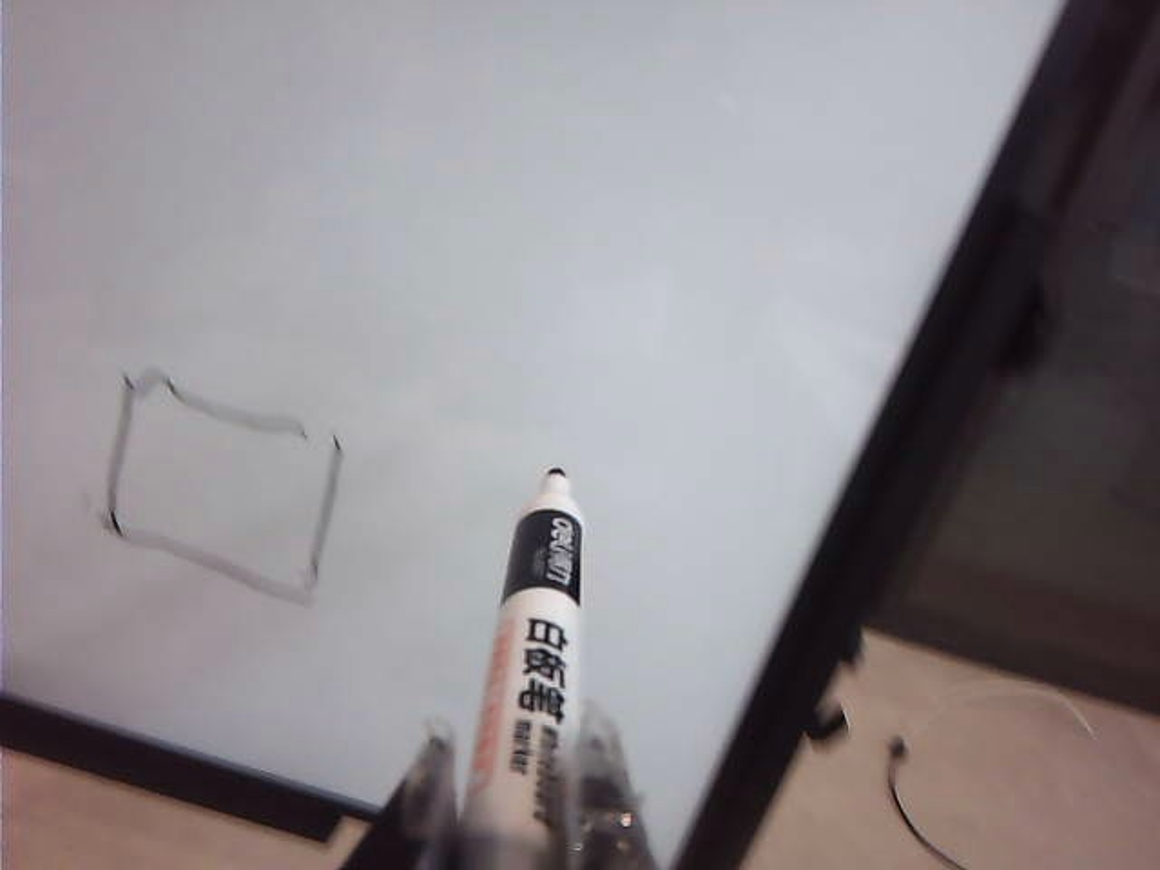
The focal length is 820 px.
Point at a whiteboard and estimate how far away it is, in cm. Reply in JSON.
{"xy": [544, 220], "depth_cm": 40.0}
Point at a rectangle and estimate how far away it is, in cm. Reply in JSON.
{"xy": [222, 484], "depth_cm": 48.4}
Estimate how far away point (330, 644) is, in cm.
51.7
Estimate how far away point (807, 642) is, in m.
0.45
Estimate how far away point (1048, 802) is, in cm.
180.2
